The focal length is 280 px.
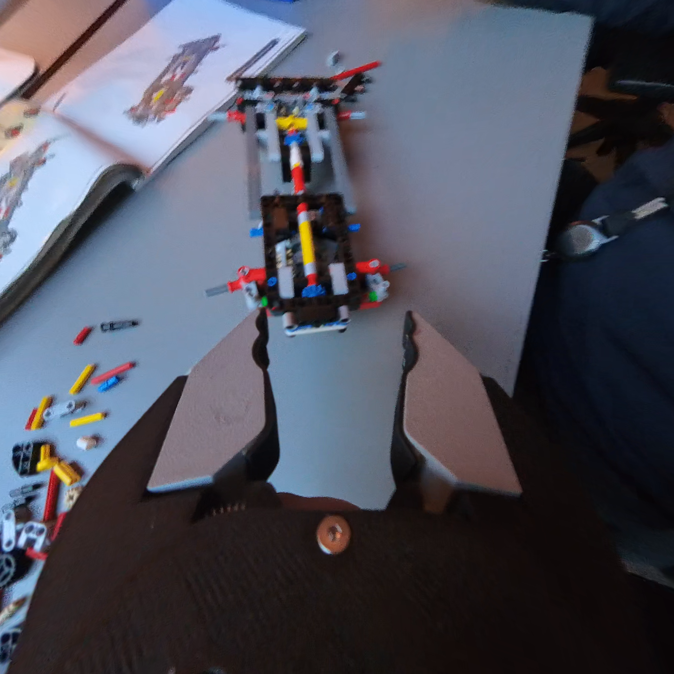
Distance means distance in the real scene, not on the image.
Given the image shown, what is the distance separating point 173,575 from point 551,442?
1.158 ft

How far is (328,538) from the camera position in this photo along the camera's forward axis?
5.2 cm

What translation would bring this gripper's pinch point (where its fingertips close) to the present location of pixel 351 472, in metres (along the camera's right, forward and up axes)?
(0.010, 0.032, -0.103)

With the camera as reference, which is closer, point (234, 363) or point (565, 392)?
point (234, 363)

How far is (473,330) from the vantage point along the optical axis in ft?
0.681

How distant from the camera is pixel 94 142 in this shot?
0.886 ft

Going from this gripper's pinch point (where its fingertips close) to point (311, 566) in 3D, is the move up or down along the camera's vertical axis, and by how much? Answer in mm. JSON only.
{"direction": "down", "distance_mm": 52}

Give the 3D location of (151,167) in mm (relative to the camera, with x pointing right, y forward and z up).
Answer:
(-183, 279, 167)

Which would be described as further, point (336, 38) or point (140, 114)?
point (336, 38)

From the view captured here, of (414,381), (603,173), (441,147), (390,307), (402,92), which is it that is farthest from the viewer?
(603,173)

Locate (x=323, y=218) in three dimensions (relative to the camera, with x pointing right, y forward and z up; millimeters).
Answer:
(-9, 193, 80)

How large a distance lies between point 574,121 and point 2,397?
168.2cm

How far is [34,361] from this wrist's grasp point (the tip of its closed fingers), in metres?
0.254

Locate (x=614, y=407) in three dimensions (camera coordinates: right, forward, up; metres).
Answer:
(0.223, 0.228, -0.057)

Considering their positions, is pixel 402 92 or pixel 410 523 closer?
pixel 410 523

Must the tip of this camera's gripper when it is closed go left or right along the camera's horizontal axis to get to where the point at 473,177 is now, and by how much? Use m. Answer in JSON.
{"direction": "right", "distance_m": 0.121}

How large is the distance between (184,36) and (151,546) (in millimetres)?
524

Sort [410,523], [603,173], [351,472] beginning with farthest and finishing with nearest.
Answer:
1. [603,173]
2. [351,472]
3. [410,523]

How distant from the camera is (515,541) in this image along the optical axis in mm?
52

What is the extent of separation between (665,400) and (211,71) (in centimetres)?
51.7

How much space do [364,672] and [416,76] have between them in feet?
1.369

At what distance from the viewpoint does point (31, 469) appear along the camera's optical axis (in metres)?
0.192

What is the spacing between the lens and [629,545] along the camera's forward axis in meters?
0.308

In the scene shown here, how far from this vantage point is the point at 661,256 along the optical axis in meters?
0.198

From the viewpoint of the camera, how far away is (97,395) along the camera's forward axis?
0.698 feet

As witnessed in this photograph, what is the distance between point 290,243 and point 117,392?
17.1cm

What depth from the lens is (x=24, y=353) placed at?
22.9 centimetres
